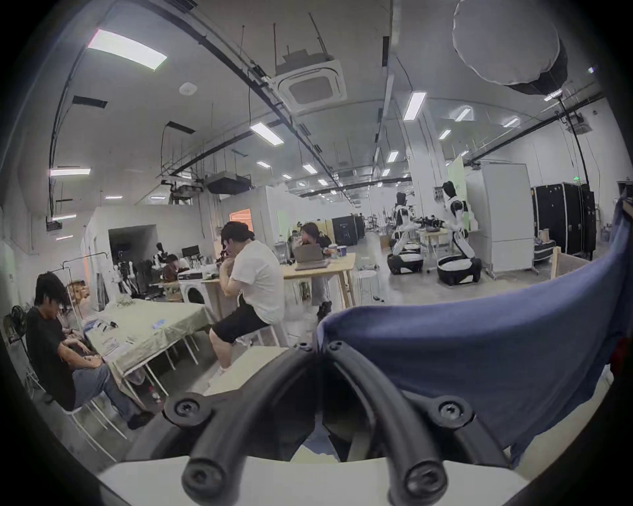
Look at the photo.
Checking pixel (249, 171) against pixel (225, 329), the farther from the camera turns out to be pixel (249, 171).
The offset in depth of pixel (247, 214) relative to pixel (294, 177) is -1.2 meters.
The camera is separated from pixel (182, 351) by 1.6 meters.
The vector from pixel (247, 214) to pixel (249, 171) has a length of 1.8 meters.
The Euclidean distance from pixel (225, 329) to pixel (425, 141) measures 6.4 meters.
